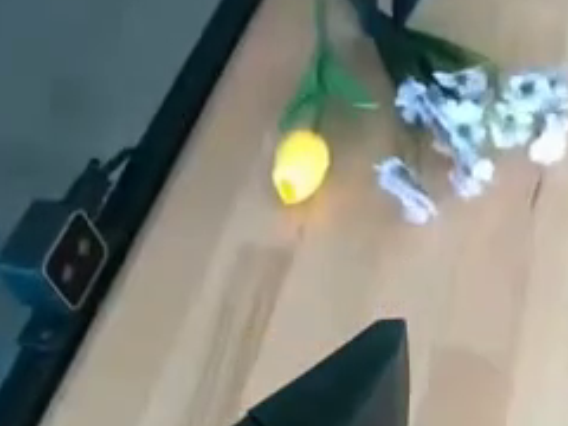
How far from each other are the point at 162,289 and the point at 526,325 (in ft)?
0.698

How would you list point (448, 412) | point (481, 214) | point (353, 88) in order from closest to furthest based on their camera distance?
point (448, 412) → point (481, 214) → point (353, 88)

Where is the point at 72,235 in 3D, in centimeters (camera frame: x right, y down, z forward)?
(-10.8, 1.2, 44.2)

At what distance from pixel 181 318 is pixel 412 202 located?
0.510 feet

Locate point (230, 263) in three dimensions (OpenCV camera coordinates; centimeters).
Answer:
(-2.9, 3.1, 47.5)

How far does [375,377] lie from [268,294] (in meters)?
0.377

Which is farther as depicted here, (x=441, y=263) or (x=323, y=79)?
(x=323, y=79)

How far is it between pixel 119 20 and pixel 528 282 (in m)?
1.814

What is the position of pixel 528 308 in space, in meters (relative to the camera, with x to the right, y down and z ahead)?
(0.143, 0.056, 0.431)

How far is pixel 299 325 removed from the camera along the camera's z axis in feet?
1.460

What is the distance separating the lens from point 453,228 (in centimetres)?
47.1

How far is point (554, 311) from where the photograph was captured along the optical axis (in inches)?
16.85

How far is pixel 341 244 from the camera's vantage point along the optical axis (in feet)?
1.553

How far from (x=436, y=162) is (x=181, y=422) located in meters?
0.227

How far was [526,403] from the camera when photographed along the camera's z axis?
1.305 feet

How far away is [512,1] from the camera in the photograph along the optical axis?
0.595 meters

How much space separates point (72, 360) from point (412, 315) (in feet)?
0.616

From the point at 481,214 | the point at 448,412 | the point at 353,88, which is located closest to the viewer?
the point at 448,412

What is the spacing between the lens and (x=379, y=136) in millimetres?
523

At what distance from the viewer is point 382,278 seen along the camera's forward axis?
1.496 ft

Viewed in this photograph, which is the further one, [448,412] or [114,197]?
[114,197]

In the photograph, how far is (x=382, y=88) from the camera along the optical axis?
21.53 inches
